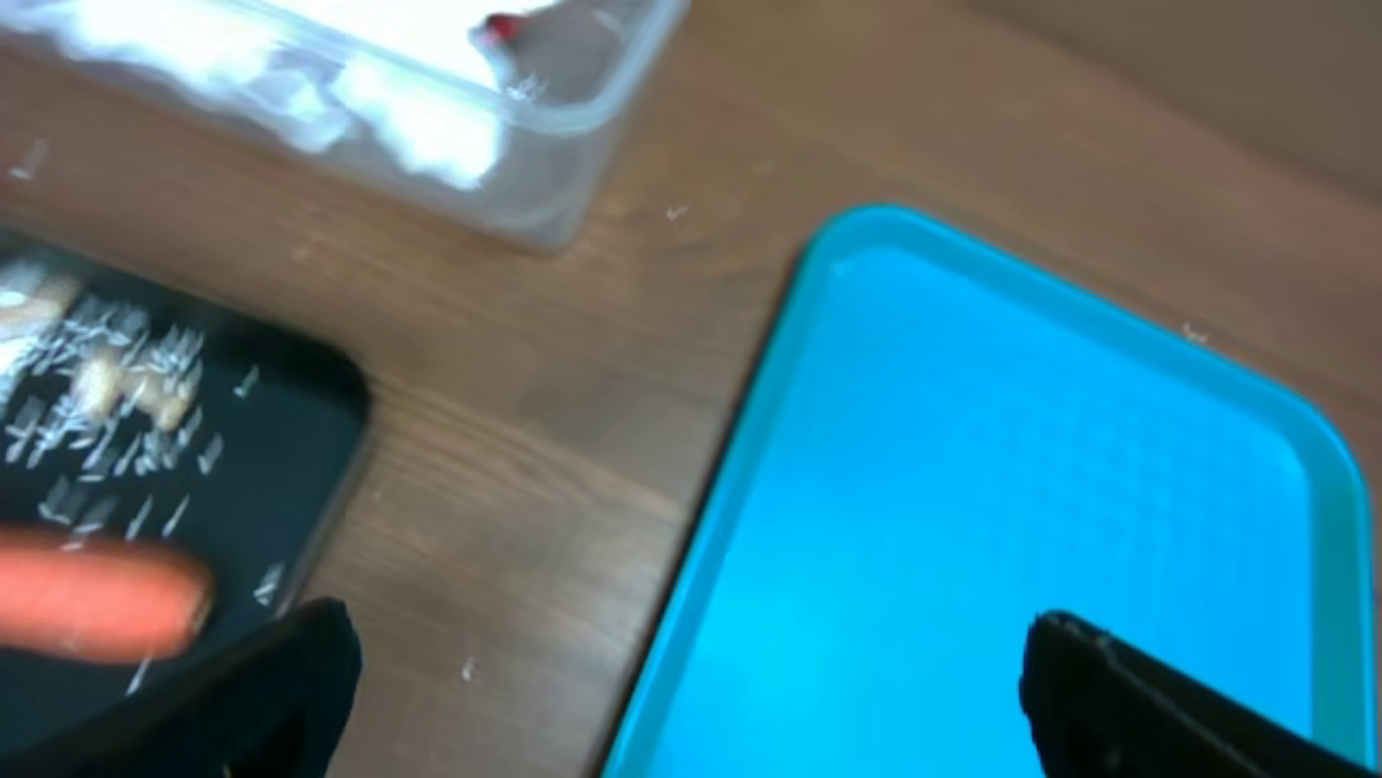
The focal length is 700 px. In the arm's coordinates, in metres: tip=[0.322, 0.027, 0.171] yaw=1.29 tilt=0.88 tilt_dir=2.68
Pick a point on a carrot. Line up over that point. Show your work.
Carrot: at (100, 601)
Where the gripper would land: (584, 670)
Gap right in the image ≈ -0.147 m
Gap up in the image ≈ 0.016 m
Image right, in the arm's axes = (cos(yaw), sin(yaw)) = (cos(1.29), sin(1.29)) = (0.277, 0.961)
Image up, in the arm's axes = (-sin(yaw), cos(yaw)) = (-0.961, 0.277)
Move = gap right × image right + gap up × image up = -0.147 × (0.277, 0.961) + 0.016 × (-0.961, 0.277) = (-0.056, -0.137) m
Target = tip + move = (0.322, 0.027) + (-0.056, -0.137) = (0.266, -0.110) m
Length of the move = √((-0.056)² + (-0.137)²) = 0.148 m
Lined up before moving (within 0.02 m)? 0.148 ≥ 0.02, so no
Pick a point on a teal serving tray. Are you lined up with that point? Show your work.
Teal serving tray: at (1037, 476)
Where the gripper would land: (584, 670)
Gap right in the image ≈ 0.203 m
Gap up in the image ≈ 0.088 m
Image right, in the arm's axes = (cos(yaw), sin(yaw)) = (cos(1.29), sin(1.29)) = (0.277, 0.961)
Image up, in the arm's axes = (-sin(yaw), cos(yaw)) = (-0.961, 0.277)
Move = gap right × image right + gap up × image up = 0.203 × (0.277, 0.961) + 0.088 × (-0.961, 0.277) = (-0.028, 0.219) m
Target = tip + move = (0.322, 0.027) + (-0.028, 0.219) = (0.294, 0.246) m
Length of the move = √((-0.028)² + 0.219²) = 0.221 m
Lined up (within 0.02 m)? 0.221 ≥ 0.02, so no
